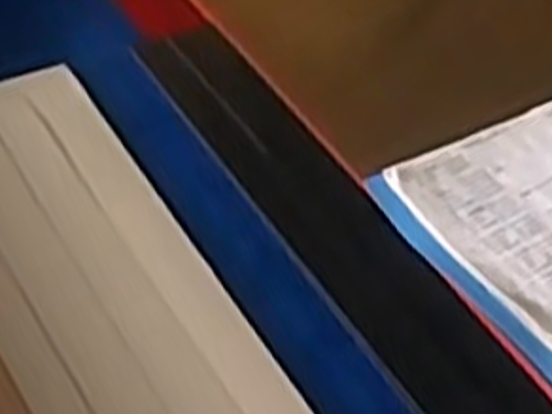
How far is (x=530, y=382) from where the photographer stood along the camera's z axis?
2.730 ft

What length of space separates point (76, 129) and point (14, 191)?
0.08m

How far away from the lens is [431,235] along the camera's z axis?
3.091 ft

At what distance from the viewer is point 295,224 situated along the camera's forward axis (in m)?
0.97

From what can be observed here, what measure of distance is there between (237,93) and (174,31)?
0.12 meters

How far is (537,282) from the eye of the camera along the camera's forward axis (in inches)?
35.15

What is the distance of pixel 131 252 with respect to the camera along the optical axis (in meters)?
0.97

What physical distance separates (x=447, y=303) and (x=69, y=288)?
27.5cm

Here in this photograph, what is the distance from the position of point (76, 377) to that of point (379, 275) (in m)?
0.23

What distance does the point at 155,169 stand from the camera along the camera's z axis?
1037 millimetres

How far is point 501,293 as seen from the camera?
890 mm

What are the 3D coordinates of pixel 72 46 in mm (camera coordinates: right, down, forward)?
(-178, -143, 1188)

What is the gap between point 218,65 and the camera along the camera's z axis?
1.14 metres

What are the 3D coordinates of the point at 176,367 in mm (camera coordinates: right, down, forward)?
(-66, 111, 868)

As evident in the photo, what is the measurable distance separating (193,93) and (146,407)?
350 millimetres

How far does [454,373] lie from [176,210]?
271 millimetres

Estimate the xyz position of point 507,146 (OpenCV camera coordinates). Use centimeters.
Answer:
(18.9, -5.1, 100.5)

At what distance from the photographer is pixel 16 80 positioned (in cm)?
113.2
